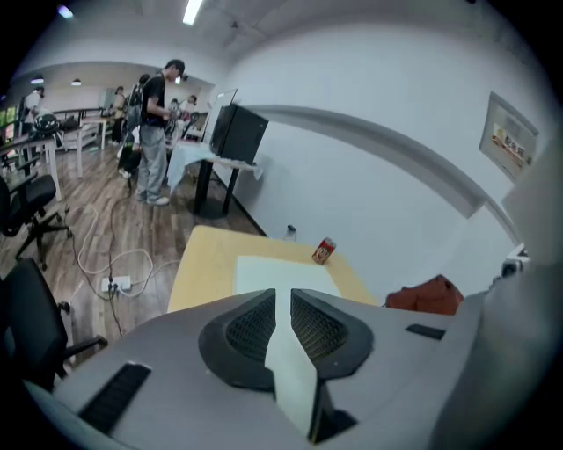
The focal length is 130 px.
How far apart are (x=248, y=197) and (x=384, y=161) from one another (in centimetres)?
163.3

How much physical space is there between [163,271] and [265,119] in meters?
1.592

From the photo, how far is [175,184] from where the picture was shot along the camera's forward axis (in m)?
1.072

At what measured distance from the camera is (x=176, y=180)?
1058mm

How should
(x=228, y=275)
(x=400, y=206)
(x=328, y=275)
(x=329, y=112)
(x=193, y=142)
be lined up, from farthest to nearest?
(x=193, y=142) > (x=329, y=112) > (x=400, y=206) > (x=328, y=275) > (x=228, y=275)

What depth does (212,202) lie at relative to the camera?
1827 mm

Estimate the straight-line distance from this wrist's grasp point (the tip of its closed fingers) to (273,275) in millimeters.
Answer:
163

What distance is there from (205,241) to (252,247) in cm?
13.9

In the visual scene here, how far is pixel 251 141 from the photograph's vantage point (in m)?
1.151

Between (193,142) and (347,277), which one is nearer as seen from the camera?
(347,277)

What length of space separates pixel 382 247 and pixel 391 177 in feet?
1.649

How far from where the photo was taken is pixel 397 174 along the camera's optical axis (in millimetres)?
713

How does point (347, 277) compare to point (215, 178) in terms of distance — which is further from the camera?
point (215, 178)

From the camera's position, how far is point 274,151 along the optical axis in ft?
4.808

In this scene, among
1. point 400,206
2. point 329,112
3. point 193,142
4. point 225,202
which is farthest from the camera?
point 225,202

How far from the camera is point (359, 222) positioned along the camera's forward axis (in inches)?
36.17

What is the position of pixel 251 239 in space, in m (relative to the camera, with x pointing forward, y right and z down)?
(0.422, -0.100, 0.049)

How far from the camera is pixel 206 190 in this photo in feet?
5.721

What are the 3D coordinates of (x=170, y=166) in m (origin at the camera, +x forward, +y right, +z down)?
(1.080, -1.169, -0.608)

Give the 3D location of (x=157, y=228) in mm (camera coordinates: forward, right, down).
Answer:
(1030, -1226, 45)

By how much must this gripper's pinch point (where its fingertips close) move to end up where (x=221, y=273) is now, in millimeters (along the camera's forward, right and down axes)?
(167, -146, 60)

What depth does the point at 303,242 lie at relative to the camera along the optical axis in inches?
49.78

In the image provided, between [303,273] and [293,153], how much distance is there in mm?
1317

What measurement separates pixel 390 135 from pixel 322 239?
3.156ft

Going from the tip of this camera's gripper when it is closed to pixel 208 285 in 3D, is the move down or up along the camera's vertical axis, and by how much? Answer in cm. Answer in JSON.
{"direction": "down", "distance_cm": 7.3}

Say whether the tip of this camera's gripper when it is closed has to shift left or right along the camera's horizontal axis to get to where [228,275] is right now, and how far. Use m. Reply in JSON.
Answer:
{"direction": "left", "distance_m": 0.131}

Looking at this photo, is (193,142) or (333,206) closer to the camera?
(333,206)
